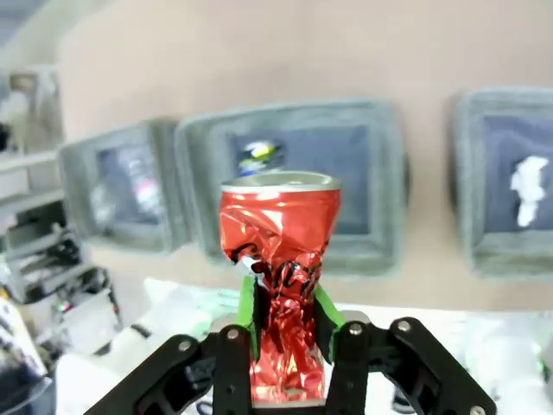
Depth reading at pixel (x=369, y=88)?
38.4 cm.

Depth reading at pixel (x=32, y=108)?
204.7 cm.

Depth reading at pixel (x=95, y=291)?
219.1 cm.

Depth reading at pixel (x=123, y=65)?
51.9 cm.

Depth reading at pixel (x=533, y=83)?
28.9 cm.

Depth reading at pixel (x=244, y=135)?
46.0 cm.

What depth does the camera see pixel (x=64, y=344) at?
199.8 cm.

